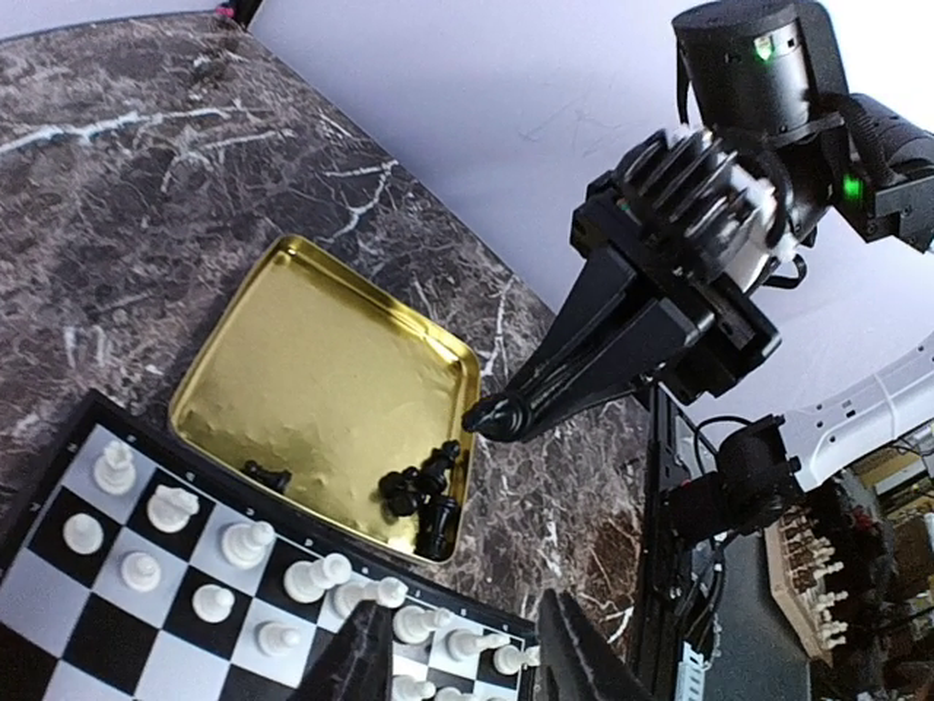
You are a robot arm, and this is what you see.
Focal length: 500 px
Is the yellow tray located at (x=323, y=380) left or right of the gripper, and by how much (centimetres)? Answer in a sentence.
The lateral offset of the yellow tray located at (x=323, y=380) from the gripper fingertips is 8.2 cm left.
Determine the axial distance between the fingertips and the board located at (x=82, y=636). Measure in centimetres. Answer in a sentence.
In the pointing direction, the distance still to close between the jaws and the board located at (x=82, y=636) is 1.3 cm.
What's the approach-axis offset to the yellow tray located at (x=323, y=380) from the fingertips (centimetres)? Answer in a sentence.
The gripper's remaining advance to be level with the yellow tray located at (x=323, y=380) is 19.9 cm.
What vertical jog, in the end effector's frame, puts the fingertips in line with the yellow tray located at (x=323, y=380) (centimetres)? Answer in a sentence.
The up/down move of the end effector in its own frame that lines it up with the yellow tray located at (x=323, y=380) is 4.7 cm down.
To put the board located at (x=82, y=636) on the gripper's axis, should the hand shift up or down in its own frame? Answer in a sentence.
In the gripper's own frame, pointing straight at the board located at (x=82, y=636) requires the gripper to move down.
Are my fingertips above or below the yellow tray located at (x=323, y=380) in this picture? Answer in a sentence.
In the picture, the fingertips are below the yellow tray located at (x=323, y=380).
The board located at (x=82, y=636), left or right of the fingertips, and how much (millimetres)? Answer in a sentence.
To be in line with the board located at (x=82, y=636), the fingertips should slide 142 mm left.
